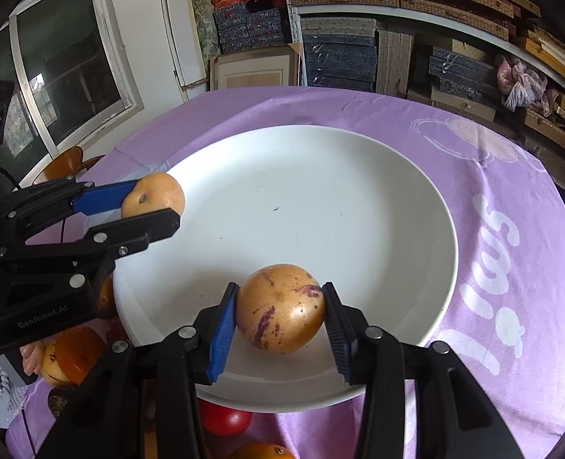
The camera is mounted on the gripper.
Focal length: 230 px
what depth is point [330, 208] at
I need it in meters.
Point [330, 208] sits about 0.189 m away.
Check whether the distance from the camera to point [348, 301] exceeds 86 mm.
Yes.
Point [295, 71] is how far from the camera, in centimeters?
99.4 cm, roughly.
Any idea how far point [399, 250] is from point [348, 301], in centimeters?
~5.3 cm
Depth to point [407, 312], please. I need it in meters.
0.107 m from the camera.
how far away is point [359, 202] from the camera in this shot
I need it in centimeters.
Maybe 19.0 cm.
